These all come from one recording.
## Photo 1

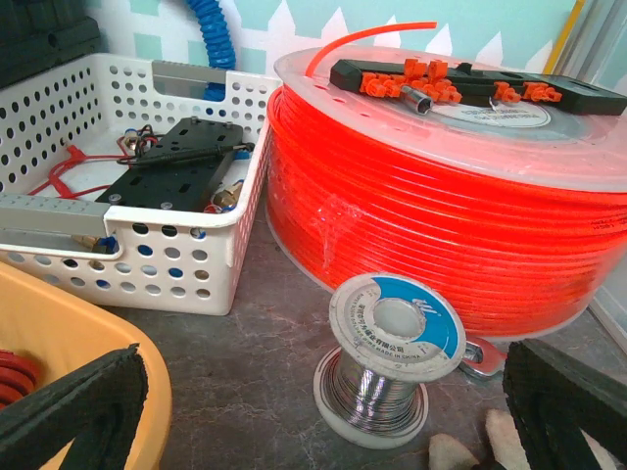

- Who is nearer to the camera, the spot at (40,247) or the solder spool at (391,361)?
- The solder spool at (391,361) sits closer.
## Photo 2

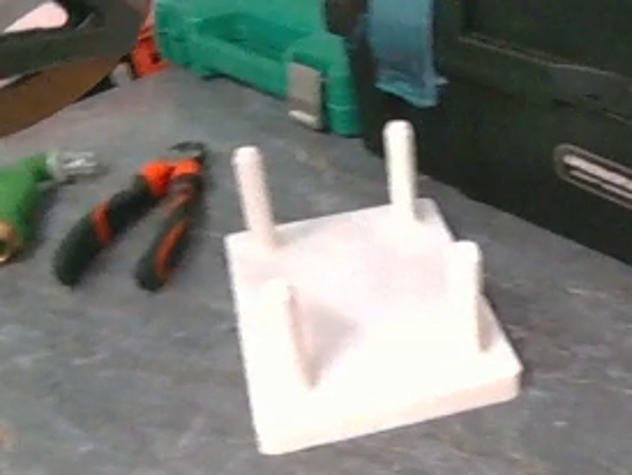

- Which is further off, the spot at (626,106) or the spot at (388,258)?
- It's the spot at (388,258).
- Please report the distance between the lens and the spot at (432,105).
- 0.504 meters or so.
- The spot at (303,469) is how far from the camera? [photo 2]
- Somewhere near 0.383 meters.
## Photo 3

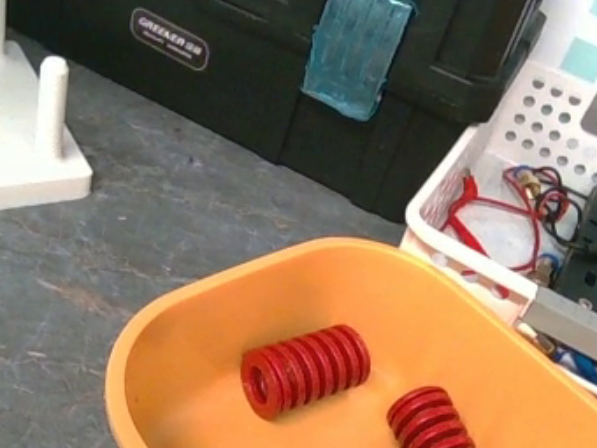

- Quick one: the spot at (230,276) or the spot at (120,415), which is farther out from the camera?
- It's the spot at (230,276).
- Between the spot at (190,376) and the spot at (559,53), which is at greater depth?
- The spot at (559,53), by depth.
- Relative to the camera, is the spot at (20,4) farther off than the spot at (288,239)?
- Yes.
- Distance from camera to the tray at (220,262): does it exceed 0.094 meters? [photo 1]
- Yes.
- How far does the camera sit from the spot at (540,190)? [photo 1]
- The spot at (540,190) sits about 0.187 meters away.
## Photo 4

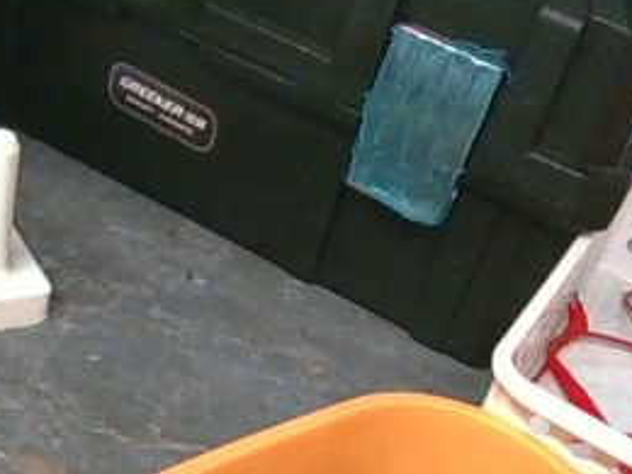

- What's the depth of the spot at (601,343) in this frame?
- Roughly 0.474 meters from the viewpoint.
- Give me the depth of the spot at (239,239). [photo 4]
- Around 0.461 meters.
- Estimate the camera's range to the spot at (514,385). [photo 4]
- 0.288 meters or so.
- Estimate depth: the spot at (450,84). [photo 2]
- Roughly 0.492 meters from the viewpoint.
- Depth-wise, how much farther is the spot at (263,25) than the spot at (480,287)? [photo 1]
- 0.192 meters.
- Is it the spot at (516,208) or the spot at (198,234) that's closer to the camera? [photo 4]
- That's the spot at (516,208).
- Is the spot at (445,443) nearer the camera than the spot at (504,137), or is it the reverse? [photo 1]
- The nearer one is the spot at (445,443).
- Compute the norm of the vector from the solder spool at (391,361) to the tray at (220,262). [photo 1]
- About 0.103 meters, straight-line.
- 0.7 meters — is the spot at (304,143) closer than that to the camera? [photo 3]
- Yes.
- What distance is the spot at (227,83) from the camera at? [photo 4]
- Close to 0.420 meters.
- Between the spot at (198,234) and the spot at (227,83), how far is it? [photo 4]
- They're about 0.081 meters apart.
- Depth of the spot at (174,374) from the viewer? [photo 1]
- The depth is 0.205 meters.
